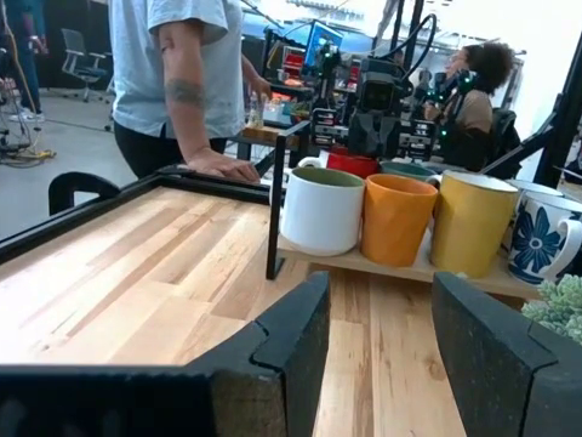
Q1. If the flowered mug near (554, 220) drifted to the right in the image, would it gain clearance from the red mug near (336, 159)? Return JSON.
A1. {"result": "yes"}

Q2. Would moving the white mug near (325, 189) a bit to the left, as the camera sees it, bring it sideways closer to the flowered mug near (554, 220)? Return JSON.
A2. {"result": "no"}

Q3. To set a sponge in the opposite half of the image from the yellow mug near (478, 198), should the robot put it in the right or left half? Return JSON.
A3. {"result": "left"}

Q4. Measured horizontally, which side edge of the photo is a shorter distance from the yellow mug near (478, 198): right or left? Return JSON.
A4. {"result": "right"}

